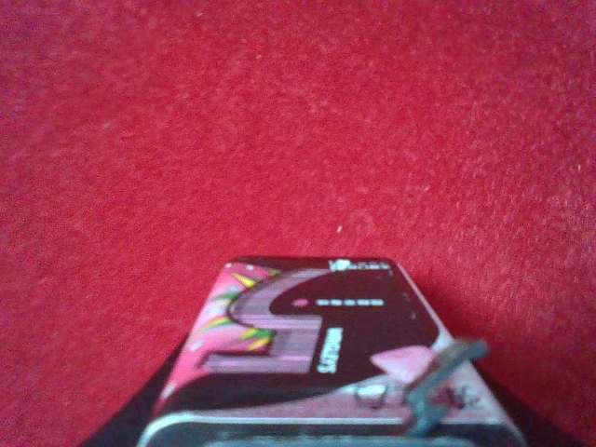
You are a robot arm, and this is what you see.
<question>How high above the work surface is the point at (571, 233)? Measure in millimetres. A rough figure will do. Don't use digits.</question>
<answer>zero millimetres</answer>
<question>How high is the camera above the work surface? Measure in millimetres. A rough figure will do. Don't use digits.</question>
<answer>one hundred sixty-one millimetres</answer>
